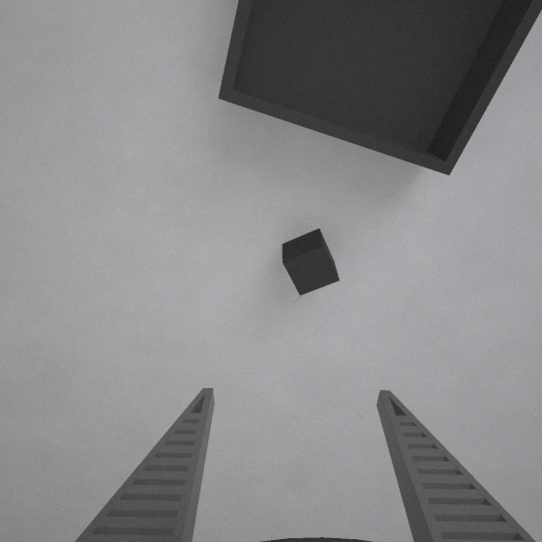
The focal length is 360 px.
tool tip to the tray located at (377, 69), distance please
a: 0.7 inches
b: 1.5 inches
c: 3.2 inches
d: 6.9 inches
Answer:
d
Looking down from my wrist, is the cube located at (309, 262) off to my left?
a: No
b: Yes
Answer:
a
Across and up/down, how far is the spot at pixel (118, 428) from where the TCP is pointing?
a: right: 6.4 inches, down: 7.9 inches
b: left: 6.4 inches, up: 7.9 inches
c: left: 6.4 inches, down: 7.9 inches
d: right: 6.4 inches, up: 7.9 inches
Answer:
c
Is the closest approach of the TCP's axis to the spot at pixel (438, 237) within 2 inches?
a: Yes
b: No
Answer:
b
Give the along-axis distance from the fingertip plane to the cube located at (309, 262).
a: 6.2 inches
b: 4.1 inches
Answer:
b
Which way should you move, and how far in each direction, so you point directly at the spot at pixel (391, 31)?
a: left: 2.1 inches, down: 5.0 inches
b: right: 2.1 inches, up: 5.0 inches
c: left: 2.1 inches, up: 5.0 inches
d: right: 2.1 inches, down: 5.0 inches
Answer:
b
